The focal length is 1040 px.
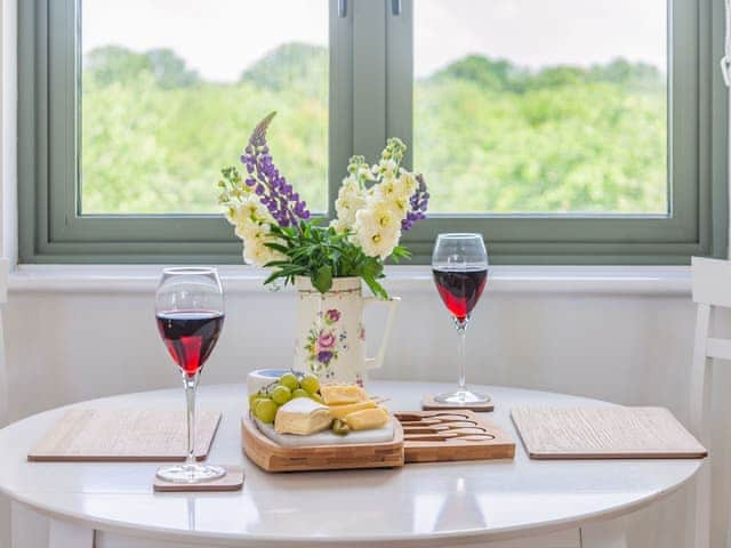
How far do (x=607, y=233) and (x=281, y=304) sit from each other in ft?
2.39

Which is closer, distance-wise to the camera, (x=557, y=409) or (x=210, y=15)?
(x=557, y=409)

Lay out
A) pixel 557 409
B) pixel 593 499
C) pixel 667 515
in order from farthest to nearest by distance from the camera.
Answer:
1. pixel 667 515
2. pixel 557 409
3. pixel 593 499

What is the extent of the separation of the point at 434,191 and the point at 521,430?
1.01 meters

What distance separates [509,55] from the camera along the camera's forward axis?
2.30 m

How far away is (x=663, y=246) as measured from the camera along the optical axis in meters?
2.27

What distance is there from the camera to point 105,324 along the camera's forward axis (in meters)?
2.21

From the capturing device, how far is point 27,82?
230 centimetres

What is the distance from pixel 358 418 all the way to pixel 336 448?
1.8 inches

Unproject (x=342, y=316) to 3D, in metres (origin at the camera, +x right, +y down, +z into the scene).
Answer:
(-0.04, 0.06, 1.56)

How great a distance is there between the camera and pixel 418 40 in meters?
2.30

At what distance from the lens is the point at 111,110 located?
7.72 ft

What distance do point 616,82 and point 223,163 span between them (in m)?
0.89

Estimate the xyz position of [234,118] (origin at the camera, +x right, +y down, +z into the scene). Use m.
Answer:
(-0.29, -0.35, 2.33)

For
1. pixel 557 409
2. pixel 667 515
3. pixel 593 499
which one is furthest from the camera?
pixel 667 515

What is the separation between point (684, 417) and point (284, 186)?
108cm

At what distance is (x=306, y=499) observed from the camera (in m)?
1.09

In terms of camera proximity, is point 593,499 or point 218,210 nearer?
point 593,499

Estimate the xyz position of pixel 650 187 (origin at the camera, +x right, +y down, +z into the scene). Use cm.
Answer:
(64, -19, 232)

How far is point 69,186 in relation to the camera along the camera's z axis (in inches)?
91.8

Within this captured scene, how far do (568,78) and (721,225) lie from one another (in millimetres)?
462

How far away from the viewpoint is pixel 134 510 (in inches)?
41.6

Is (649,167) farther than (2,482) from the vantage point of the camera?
Yes
